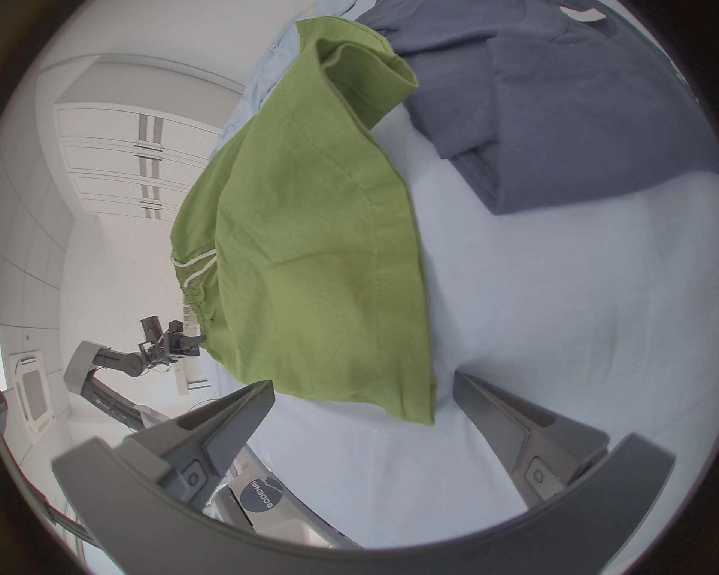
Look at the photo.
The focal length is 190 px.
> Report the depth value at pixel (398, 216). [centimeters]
8.9 centimeters
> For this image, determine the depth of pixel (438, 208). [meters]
0.080 meters
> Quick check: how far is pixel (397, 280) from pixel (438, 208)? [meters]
0.038 meters
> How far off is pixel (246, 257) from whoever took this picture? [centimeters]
15.9 centimeters
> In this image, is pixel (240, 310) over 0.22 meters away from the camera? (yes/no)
no
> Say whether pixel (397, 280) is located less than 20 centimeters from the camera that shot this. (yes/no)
yes
